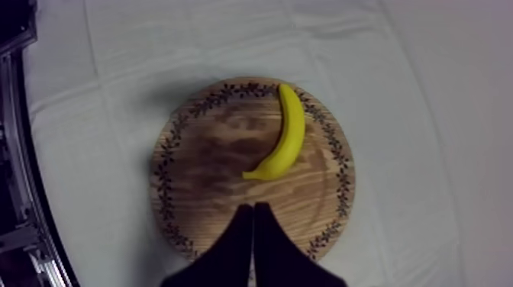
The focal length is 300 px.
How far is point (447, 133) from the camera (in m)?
0.53
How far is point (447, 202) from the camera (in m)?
0.51
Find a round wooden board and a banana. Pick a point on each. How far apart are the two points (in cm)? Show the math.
Round wooden board: at (207, 176), depth ≈ 41.5 cm
Banana: at (286, 137), depth ≈ 41.5 cm
Gap in the image plane ≈ 12.5 cm
Depth gap = 41.5 − 41.5 = 0.0 cm
Distance = √(gap in the image plane² + depth gap²) = √(12.5² + 0.0²) = 12.5 cm
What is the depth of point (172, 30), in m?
0.42
